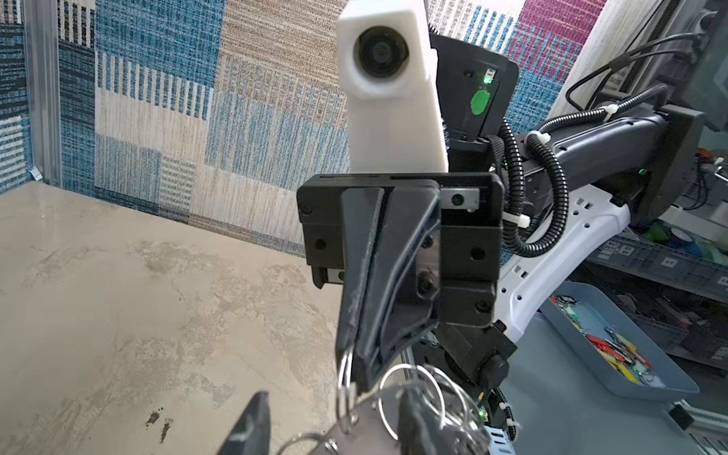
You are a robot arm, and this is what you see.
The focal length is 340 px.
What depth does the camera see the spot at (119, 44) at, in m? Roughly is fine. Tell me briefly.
From the viewpoint of this photo, the spot at (119, 44) is 0.54 metres away.
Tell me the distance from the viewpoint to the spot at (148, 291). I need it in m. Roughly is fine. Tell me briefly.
The distance between the lens and the spot at (148, 291) is 0.48 metres.
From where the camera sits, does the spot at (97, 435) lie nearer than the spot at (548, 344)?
yes
